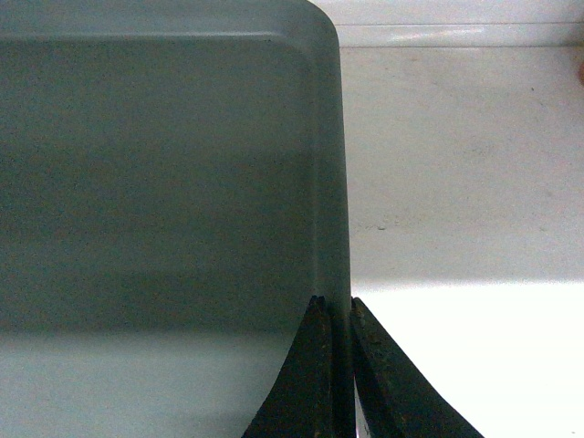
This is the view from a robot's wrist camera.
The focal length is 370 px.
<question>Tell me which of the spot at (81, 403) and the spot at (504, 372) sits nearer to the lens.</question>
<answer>the spot at (81, 403)</answer>
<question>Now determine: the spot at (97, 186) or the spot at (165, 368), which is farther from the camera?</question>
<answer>the spot at (97, 186)</answer>
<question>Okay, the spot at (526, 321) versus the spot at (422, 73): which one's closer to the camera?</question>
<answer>the spot at (526, 321)</answer>
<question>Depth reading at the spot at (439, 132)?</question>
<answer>approx. 26.6 centimetres</answer>
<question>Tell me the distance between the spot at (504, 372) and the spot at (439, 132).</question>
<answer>approx. 16.4 centimetres</answer>
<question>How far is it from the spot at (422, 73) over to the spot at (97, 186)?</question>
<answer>approx. 26.5 centimetres</answer>
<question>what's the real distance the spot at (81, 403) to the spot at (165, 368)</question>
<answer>approx. 2.3 centimetres</answer>
